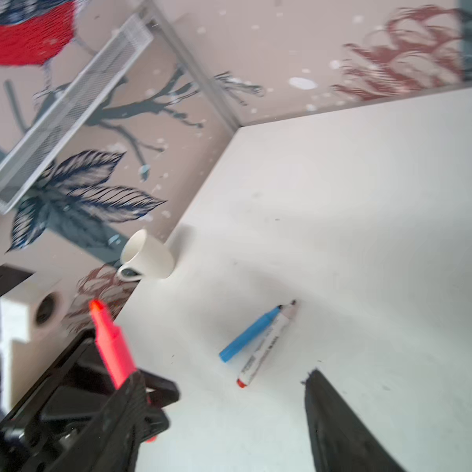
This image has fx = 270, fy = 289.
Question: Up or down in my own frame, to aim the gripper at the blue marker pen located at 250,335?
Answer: down

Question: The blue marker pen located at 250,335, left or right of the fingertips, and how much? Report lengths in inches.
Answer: 1.4 inches right

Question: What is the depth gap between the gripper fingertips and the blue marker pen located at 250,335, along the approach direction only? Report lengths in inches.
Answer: roughly 8.7 inches

